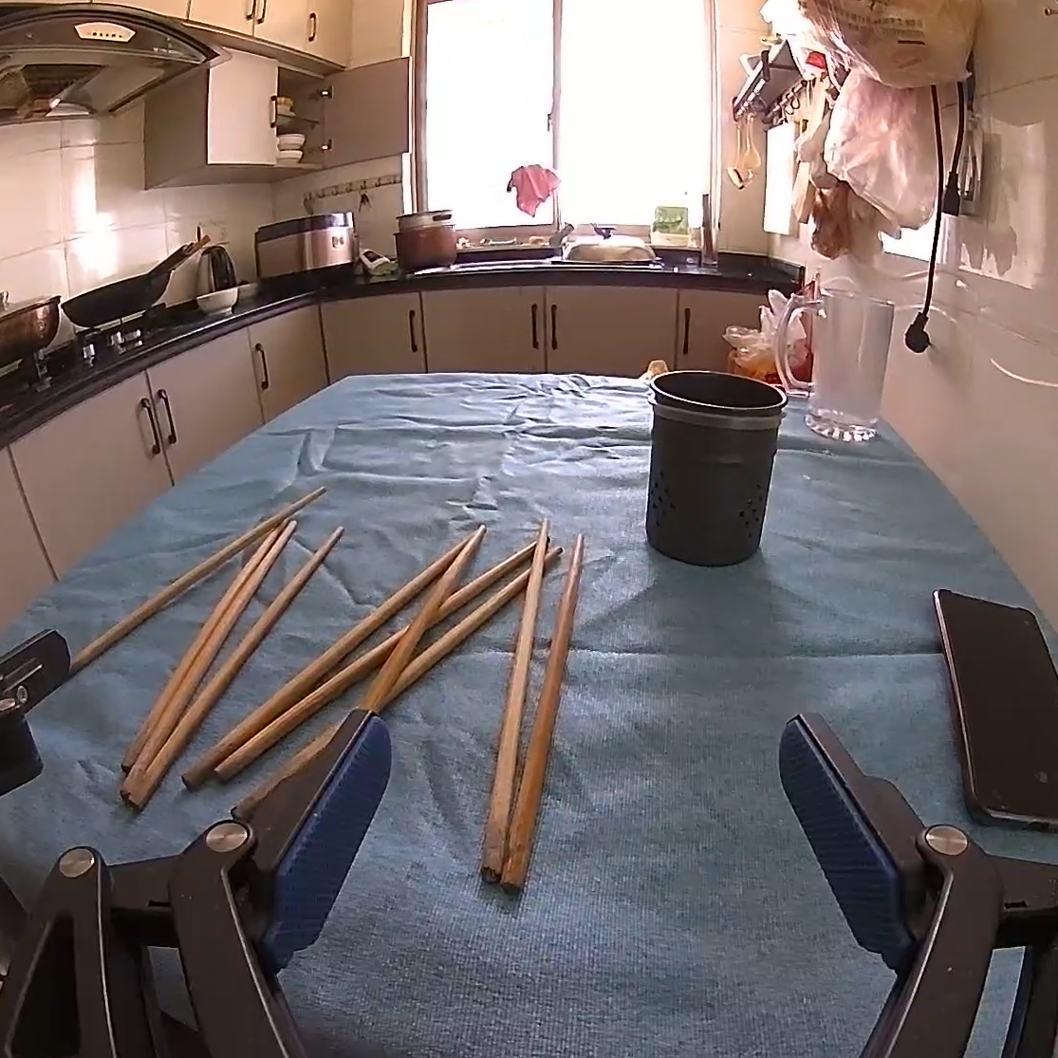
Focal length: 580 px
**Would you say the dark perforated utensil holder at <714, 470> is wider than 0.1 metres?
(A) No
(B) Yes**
A

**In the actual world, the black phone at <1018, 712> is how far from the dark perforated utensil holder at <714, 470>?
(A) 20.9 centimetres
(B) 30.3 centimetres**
A

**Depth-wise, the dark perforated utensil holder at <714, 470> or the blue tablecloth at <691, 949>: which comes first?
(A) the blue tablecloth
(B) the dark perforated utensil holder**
A

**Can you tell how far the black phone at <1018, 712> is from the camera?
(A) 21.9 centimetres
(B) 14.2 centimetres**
A

